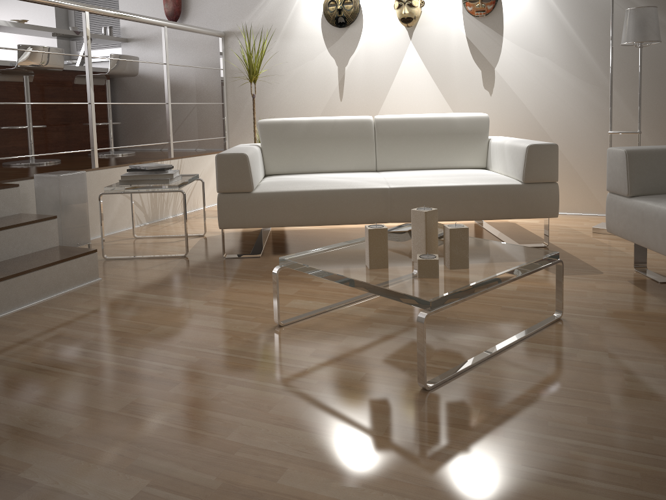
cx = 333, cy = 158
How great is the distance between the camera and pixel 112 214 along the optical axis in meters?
3.81

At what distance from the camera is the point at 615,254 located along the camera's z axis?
9.62ft

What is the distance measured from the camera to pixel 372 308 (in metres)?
2.23

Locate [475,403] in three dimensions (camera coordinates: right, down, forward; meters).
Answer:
(0.37, 0.64, 1.49)

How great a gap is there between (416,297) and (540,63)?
2.91 metres

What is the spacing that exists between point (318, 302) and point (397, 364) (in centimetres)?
64

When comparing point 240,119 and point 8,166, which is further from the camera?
point 240,119

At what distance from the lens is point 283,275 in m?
2.72

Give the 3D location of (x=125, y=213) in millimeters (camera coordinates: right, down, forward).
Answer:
(-1427, 375, 3923)

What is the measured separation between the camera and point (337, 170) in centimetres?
352

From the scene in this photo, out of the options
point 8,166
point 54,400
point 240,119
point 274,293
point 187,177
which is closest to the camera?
point 54,400

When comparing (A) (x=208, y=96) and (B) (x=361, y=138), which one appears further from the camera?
(A) (x=208, y=96)

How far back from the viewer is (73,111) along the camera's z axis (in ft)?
16.7

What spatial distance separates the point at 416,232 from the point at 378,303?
491 millimetres

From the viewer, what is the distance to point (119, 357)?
1848 mm

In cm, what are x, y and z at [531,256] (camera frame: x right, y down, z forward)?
(69, 34, 198)

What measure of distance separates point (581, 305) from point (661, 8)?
245cm

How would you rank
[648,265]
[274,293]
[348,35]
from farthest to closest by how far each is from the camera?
[348,35] → [648,265] → [274,293]

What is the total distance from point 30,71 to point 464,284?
3.71 meters

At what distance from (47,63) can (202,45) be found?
138 centimetres

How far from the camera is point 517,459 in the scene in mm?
1255

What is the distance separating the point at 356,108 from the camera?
4.59 meters

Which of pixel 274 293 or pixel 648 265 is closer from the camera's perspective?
pixel 274 293
